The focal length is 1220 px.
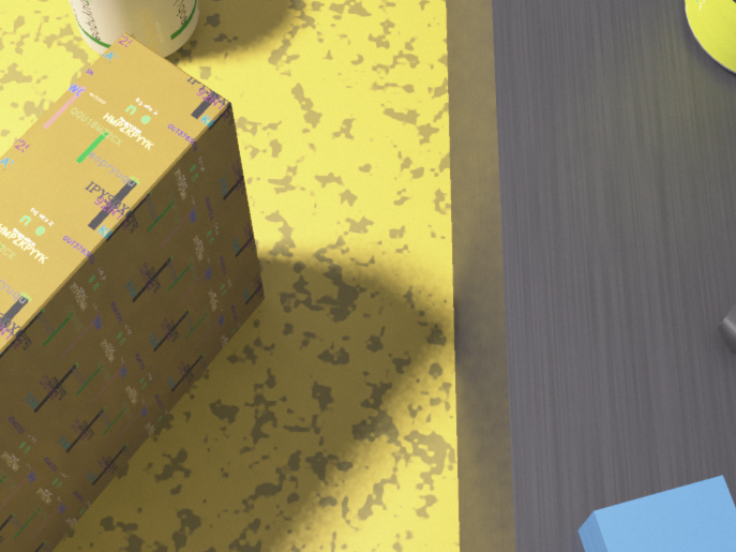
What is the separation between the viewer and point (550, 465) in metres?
0.39

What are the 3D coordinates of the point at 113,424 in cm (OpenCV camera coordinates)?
(-11.5, 6.7, 55.3)

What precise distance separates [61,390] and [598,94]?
0.24 meters

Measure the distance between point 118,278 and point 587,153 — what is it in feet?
0.60

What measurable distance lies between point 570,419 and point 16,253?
0.662 feet

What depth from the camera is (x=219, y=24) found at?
70.5 cm

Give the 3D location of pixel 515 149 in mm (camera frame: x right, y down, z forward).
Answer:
(53, -46, 440)

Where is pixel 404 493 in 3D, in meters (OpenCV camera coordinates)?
(0.018, 0.107, 0.596)

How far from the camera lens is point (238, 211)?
0.53 metres

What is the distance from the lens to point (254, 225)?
0.65m

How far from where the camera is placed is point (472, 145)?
1.761ft

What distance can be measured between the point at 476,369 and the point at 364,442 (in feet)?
0.37

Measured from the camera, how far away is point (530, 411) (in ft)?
1.31

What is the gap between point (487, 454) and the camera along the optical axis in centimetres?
46.4

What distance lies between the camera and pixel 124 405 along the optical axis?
0.55 meters

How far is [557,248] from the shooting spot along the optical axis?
0.42 meters
